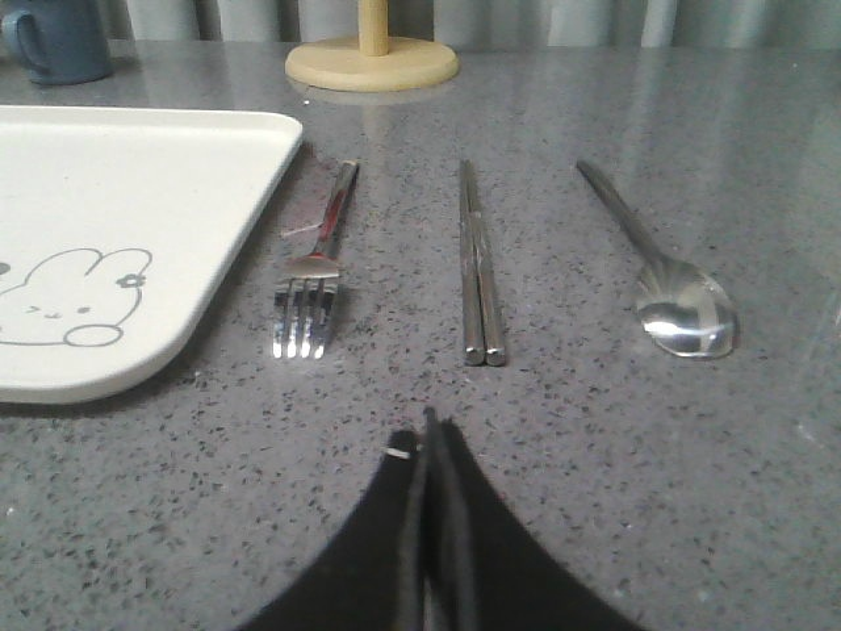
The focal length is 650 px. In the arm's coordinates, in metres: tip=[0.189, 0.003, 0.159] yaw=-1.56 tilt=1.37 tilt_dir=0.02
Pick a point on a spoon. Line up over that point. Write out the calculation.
Spoon: at (664, 278)
Spot straight below the gripper: below the image
Offset right in the image ≈ 0.099 m
Offset up in the image ≈ 0.155 m
Image right, in the arm's axes = (cos(yaw), sin(yaw)) = (cos(-1.56), sin(-1.56)) = (0.011, -1.000)
Image up, in the arm's axes = (-sin(yaw), cos(yaw)) = (1.000, 0.011)
Move = offset right × image right + offset up × image up = 0.099 × (0.011, -1.000) + 0.155 × (1.000, 0.011) = (0.156, -0.097) m
New position = tip + move = (0.189, 0.003) + (0.156, -0.097) = (0.345, -0.094) m
Distance to move = √(0.156² + (-0.097)²) = 0.184 m
Already lined up (within 0.02 m)? 0.184 ≥ 0.02, so no
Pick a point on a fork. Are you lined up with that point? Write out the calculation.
Fork: at (312, 268)
Spot straight below the gripper: below the image
Offset right in the image ≈ -0.046 m
Offset up in the image ≈ 0.137 m
Image right, in the arm's axes = (cos(yaw), sin(yaw)) = (cos(-1.56), sin(-1.56)) = (0.011, -1.000)
Image up, in the arm's axes = (-sin(yaw), cos(yaw)) = (1.000, 0.011)
Move = offset right × image right + offset up × image up = -0.046 × (0.011, -1.000) + 0.137 × (1.000, 0.011) = (0.136, 0.048) m
New position = tip + move = (0.189, 0.003) + (0.136, 0.048) = (0.325, 0.051) m
Distance to move = √(0.136² + 0.048²) = 0.144 m
Lined up (within 0.02 m)? 0.144 ≥ 0.02, so no
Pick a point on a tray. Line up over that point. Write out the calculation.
Tray: at (117, 249)
Spot straight below the gripper: below the image
Offset right in the image ≈ -0.139 m
Offset up in the image ≈ 0.177 m
Image right, in the arm's axes = (cos(yaw), sin(yaw)) = (cos(-1.56), sin(-1.56)) = (0.011, -1.000)
Image up, in the arm's axes = (-sin(yaw), cos(yaw)) = (1.000, 0.011)
Move = offset right × image right + offset up × image up = -0.139 × (0.011, -1.000) + 0.177 × (1.000, 0.011) = (0.175, 0.141) m
New position = tip + move = (0.189, 0.003) + (0.175, 0.141) = (0.364, 0.144) m
Distance to move = √(0.175² + 0.141²) = 0.225 m
Already lined up (within 0.02 m)? 0.225 ≥ 0.02, so no
